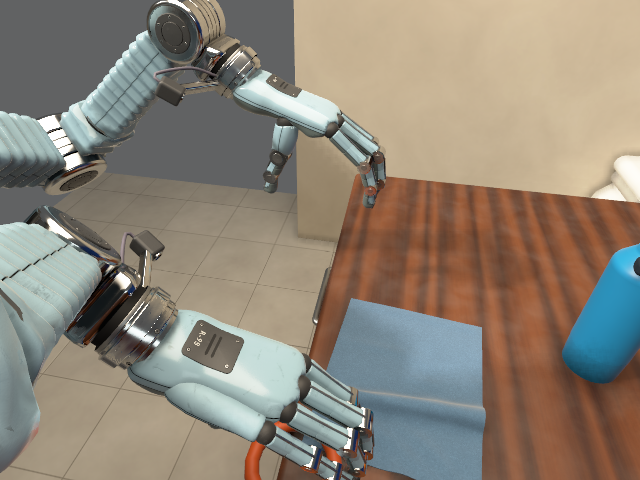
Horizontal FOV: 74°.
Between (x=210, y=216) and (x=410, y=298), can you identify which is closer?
(x=410, y=298)

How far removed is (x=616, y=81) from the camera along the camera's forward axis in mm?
1507

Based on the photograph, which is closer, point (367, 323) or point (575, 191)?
point (367, 323)

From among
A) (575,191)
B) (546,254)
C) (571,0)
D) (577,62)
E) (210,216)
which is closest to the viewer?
(546,254)

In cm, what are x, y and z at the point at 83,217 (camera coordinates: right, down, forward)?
(-127.6, -12.1, 230.3)

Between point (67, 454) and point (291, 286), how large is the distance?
985 millimetres

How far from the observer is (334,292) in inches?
26.96

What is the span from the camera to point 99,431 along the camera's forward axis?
4.434ft

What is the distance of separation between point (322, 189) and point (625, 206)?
1269 mm

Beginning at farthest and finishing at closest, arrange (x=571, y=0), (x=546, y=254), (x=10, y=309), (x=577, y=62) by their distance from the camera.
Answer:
(x=577, y=62) → (x=571, y=0) → (x=546, y=254) → (x=10, y=309)

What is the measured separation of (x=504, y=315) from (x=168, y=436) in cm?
114.2

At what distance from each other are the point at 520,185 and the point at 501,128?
276 mm

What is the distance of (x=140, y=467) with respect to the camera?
1265 mm

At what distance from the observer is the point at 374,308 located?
2.153ft

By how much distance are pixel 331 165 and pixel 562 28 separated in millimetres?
978

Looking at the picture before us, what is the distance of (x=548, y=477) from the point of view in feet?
1.51

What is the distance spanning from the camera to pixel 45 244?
231 mm

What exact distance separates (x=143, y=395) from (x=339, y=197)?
114.5 centimetres

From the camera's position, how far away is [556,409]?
1.727 feet

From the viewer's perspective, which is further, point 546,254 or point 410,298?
point 546,254

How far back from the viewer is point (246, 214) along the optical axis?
235.3 cm

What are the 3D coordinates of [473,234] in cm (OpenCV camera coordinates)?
(29.4, -1.1, 81.9)

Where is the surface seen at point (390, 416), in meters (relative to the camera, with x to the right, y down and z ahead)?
(0.085, 0.212, 0.513)
